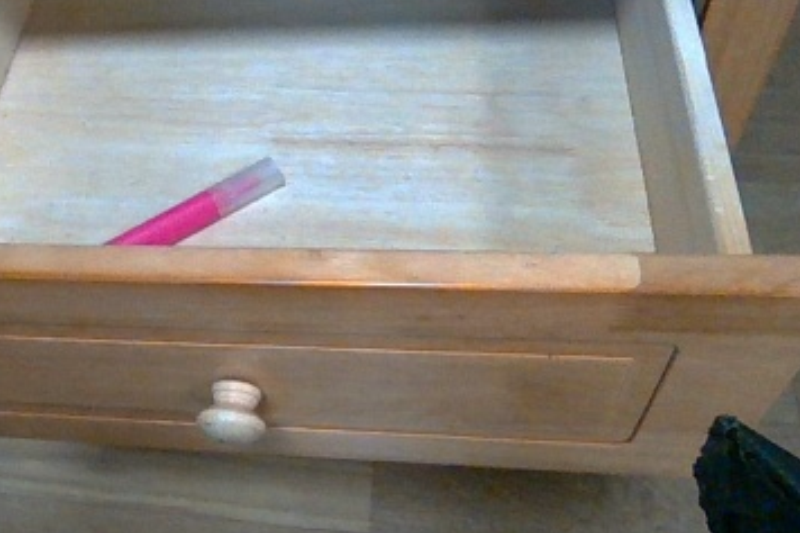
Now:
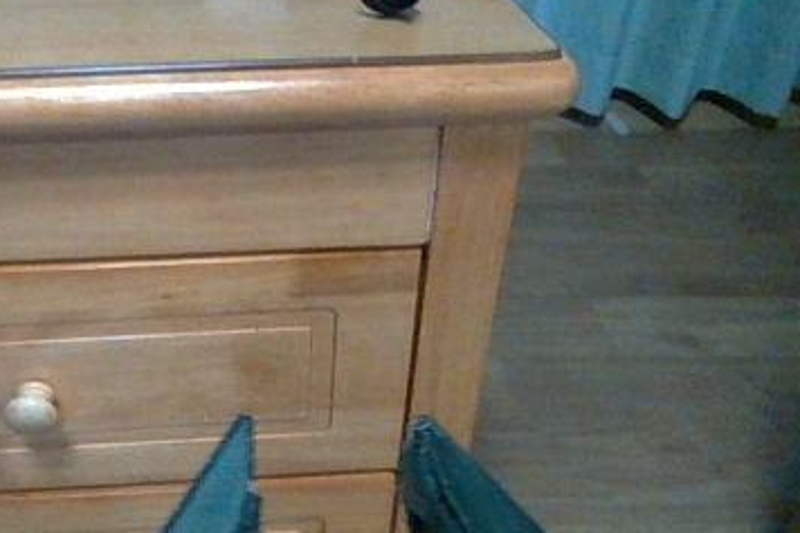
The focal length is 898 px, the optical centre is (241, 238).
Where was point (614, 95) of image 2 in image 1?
out of view
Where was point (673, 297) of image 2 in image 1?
out of view
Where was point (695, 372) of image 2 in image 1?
out of view
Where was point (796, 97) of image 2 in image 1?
out of view
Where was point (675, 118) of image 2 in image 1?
out of view
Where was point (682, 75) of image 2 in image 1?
out of view
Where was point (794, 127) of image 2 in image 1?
out of view
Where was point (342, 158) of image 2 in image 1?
out of view
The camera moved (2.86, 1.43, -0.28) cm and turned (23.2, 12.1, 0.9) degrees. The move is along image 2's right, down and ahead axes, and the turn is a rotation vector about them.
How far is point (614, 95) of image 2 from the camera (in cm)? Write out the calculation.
Match in image 1: out of view, so can't triangulate
Estimated depth ~ 153.0 cm
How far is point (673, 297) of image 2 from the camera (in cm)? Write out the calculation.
Match in image 1: out of view, so can't triangulate
Estimated depth ~ 106.1 cm
